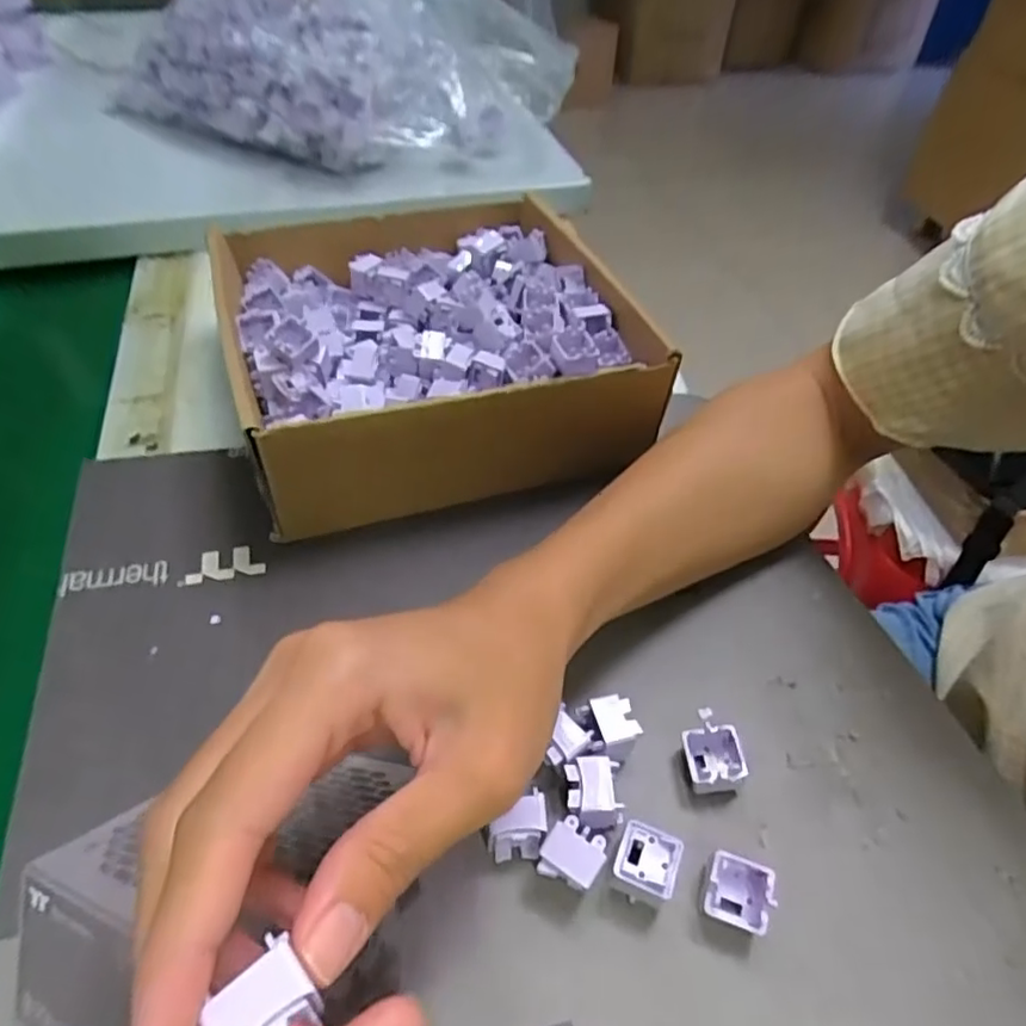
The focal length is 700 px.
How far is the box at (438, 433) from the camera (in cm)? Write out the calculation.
Opposite edges: (244, 442), (677, 351)
Real size ≈ 25.3 cm
Size in the image = √((677 − 244)² + (442 − 351)²) = 442 px
Distance from the camera = focal length × real size ÷ size in the image = 700 × 25.3 ÷ 442 = 40.1 cm
